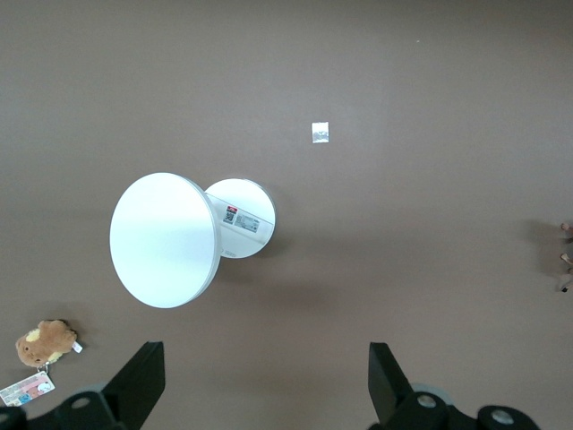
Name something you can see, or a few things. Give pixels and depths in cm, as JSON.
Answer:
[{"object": "disc", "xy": [189, 236], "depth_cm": 28.8}, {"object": "brown plush", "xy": [45, 340], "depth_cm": 52.9}]

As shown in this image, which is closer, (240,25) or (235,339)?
(240,25)

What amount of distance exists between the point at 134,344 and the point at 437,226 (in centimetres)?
52.4

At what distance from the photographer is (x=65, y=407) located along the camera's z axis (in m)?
0.10

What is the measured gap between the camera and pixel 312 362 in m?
0.57

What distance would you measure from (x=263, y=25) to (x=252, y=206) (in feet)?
0.86

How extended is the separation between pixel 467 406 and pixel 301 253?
390 millimetres

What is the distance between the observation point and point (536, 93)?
0.52 meters

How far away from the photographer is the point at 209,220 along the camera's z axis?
0.926ft

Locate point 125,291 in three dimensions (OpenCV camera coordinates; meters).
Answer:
(-0.262, 0.116, 0.553)

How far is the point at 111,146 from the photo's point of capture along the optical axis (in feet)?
1.71

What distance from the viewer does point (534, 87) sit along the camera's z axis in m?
0.52

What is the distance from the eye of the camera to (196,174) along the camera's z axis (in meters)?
0.53

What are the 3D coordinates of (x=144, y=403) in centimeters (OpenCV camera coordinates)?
(-5.5, 7.0, 13.0)

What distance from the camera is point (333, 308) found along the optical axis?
56.0 cm

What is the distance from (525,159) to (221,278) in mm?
508

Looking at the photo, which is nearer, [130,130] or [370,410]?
[130,130]

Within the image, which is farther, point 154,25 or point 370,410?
point 370,410
